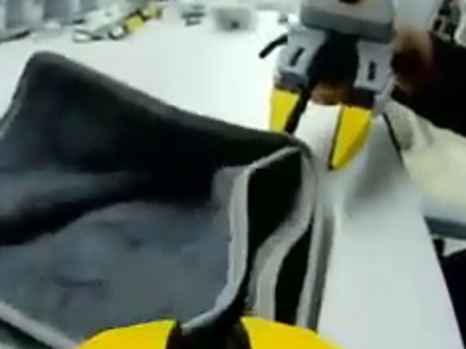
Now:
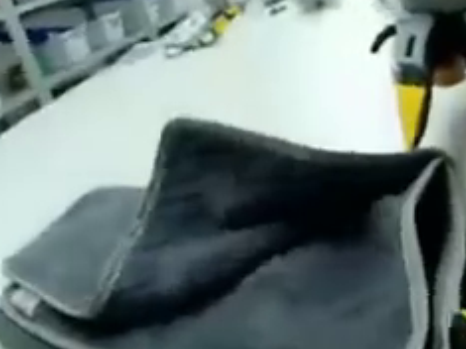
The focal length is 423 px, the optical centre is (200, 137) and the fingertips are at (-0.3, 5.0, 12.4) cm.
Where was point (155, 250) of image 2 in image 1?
out of view
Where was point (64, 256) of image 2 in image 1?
out of view
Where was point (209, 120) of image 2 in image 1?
[74, 61]
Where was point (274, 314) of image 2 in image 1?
[95, 252]
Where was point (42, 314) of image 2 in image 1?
out of view
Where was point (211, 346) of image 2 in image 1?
[28, 273]
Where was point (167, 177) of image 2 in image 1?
[24, 109]
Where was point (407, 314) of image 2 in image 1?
[224, 265]
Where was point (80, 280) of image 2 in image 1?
out of view
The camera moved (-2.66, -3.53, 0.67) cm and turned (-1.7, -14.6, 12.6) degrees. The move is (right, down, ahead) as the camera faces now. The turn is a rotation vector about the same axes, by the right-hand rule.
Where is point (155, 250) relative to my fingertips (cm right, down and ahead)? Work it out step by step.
In image 1: out of view, so can't triangulate
Depth by eye ≈ 25.6 cm
Right of the camera ≈ -2.8 cm
Down from the camera ≈ 7.1 cm
Offset = (right, down, depth) - fingertips = (-2.8, 7.1, 25.6) - (-0.3, 5.0, 12.4) = (-2.5, 2.1, 13.2) cm
Between the fingers? no
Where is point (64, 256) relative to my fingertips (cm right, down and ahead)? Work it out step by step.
In image 1: out of view, so can't triangulate
Depth by eye ≈ 31.9 cm
Right of the camera ≈ -11.0 cm
Down from the camera ≈ 9.6 cm
Offset = (right, down, depth) - fingertips = (-11.0, 9.6, 31.9) - (-0.3, 5.0, 12.4) = (-10.7, 4.6, 19.5) cm
Between the fingers? no
